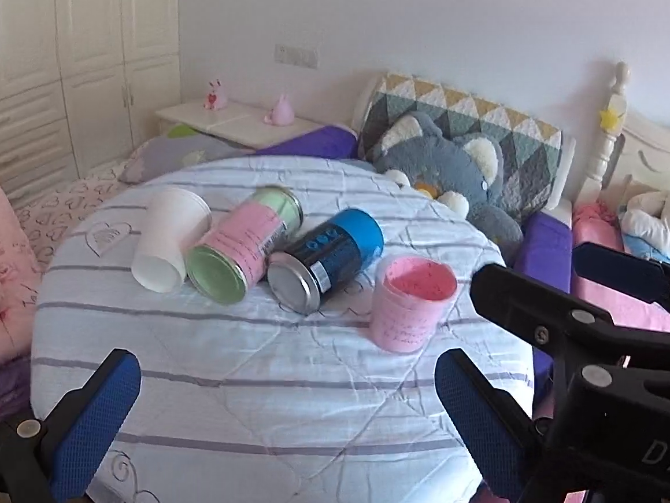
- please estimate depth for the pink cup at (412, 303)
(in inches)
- approx. 10.1in
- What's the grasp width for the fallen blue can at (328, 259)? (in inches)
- approx. 2.5in
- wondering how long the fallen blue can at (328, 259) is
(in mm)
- approx. 128mm
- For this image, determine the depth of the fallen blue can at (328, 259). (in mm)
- approx. 314mm
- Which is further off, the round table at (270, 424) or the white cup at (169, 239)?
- the white cup
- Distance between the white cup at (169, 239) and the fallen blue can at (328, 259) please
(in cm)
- approx. 15.1cm
